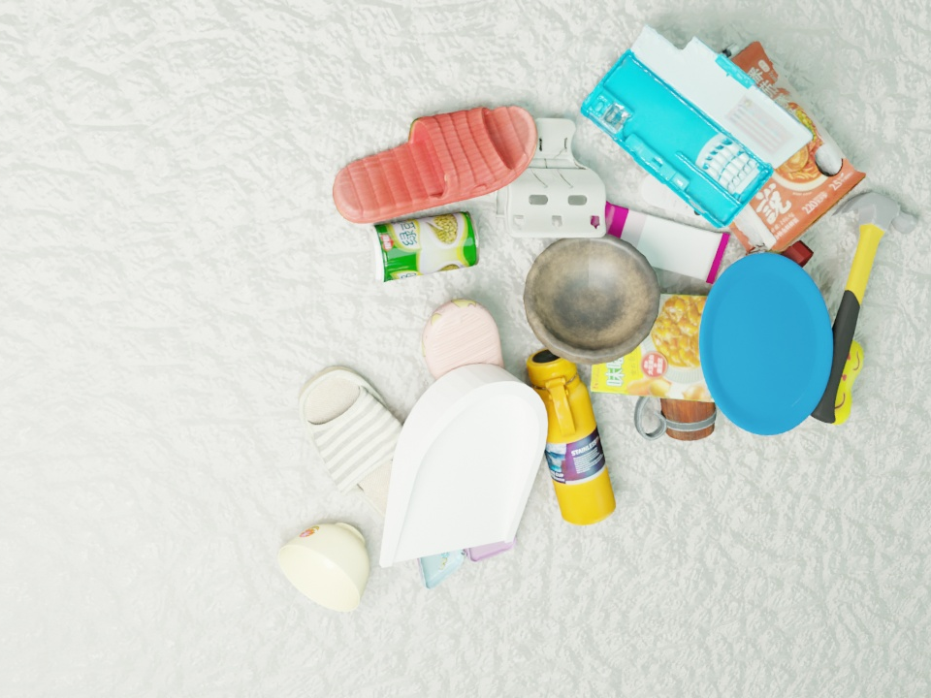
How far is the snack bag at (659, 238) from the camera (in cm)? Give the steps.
Opposite edges: (606, 225), (723, 255)
Actual size ≈ 15.6 cm
Apparent size = √((723 - 606)² + (255 - 225)²) = 121 px
Focal length ≈ 890 px
Distance = focal length × actual size / apparent size = 890 × 15.6 / 121 = 114.7 cm
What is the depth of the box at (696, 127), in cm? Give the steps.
Opposite edges: (622, 55), (765, 184)
Actual size ≈ 22.5 cm
Apparent size = √((765 - 622)² + (184 - 55)²) = 193 px
Distance = focal length × actual size / apparent size = 890 × 22.5 / 193 = 103.8 cm
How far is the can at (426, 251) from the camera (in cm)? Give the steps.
Opposite edges: (376, 254), (476, 237)
Actual size ≈ 11.9 cm
Apparent size = √((476 - 376)² + (254 - 237)²) = 101 px
Distance = focal length × actual size / apparent size = 890 × 11.9 / 101 = 104.9 cm
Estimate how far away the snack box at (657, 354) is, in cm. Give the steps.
Opposite edges: (589, 387), (707, 387)
Actual size ≈ 14.9 cm
Apparent size = 707 - 589 = 118 px
Distance = focal length × actual size / apparent size = 890 × 14.9 / 118 = 112.4 cm
